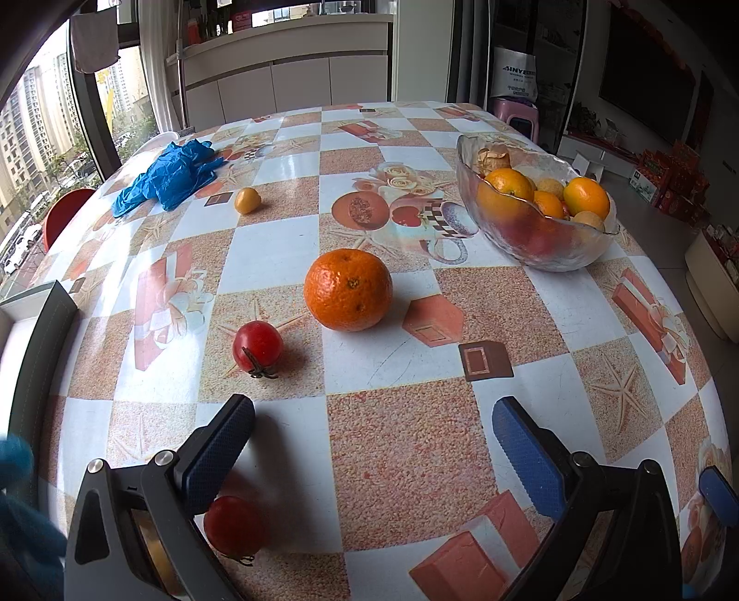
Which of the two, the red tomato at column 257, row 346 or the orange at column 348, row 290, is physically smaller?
The red tomato
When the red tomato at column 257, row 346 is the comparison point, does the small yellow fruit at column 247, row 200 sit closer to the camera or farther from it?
Farther
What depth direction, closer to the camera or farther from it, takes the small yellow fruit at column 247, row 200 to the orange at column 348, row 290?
Closer
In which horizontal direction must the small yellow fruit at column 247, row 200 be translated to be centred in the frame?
Right
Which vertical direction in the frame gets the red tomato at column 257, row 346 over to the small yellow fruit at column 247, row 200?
Up
